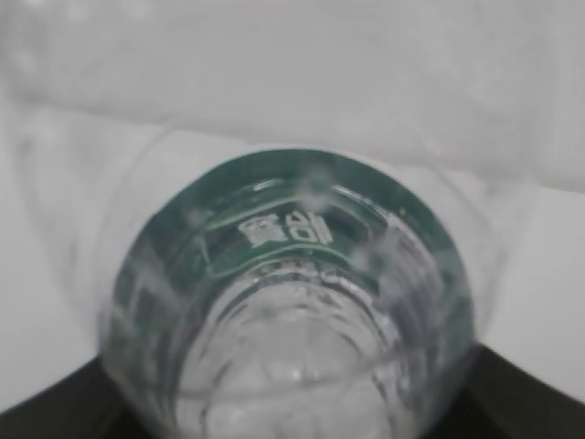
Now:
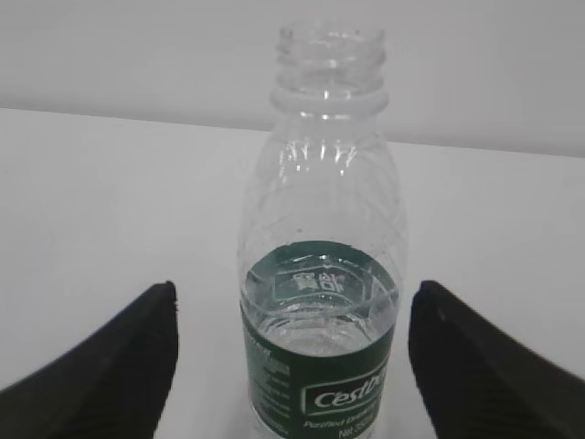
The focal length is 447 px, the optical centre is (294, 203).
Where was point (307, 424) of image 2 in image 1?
out of view
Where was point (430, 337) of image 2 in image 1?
on the gripper
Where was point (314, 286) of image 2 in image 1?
moved
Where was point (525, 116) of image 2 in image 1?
out of view
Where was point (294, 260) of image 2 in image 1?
moved
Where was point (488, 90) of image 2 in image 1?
[571, 118]
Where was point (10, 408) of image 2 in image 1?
on the gripper
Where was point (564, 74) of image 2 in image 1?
out of view
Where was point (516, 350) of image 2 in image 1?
on the gripper
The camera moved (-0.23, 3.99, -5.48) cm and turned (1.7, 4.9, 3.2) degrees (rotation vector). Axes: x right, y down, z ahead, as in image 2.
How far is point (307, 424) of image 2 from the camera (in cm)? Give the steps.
In image 1: out of view, so can't triangulate
Depth ~ 16.7 cm
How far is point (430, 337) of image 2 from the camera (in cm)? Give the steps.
In image 1: it moves with the camera, so can't triangulate
Depth ~ 10.3 cm
